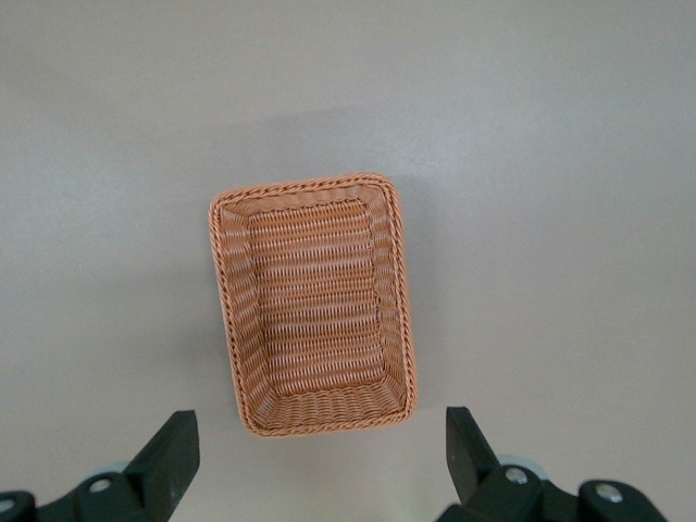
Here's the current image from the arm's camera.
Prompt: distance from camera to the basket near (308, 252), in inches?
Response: 23.5 inches.

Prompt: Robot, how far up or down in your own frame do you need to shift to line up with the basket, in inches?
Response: Up 0.9 inches.

